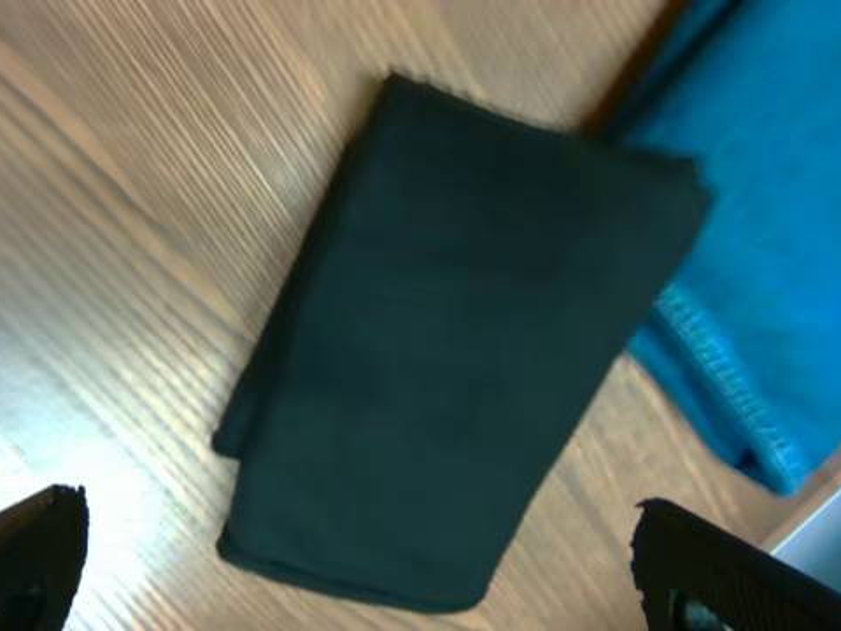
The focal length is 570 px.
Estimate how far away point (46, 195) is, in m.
0.242
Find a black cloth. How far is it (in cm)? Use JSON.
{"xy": [501, 235], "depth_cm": 22.4}
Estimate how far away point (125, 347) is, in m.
0.261
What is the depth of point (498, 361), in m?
0.237
